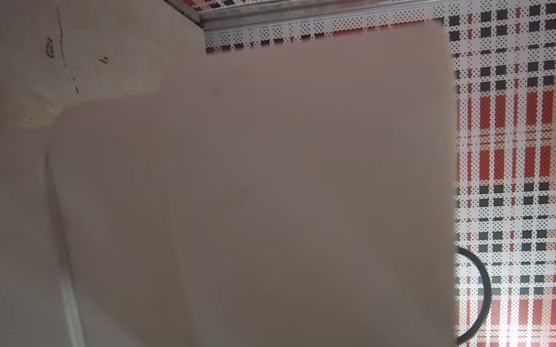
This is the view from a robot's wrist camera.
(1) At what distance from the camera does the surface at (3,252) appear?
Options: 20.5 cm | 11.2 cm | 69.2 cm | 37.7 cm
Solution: 11.2 cm
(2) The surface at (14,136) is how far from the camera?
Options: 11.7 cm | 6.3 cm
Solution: 11.7 cm
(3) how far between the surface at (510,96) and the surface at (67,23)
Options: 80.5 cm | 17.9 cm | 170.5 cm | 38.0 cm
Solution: 80.5 cm
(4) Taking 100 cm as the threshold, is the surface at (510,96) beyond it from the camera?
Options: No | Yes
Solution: No
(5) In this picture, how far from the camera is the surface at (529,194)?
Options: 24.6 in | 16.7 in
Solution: 24.6 in
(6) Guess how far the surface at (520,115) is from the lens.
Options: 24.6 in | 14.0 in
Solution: 24.6 in
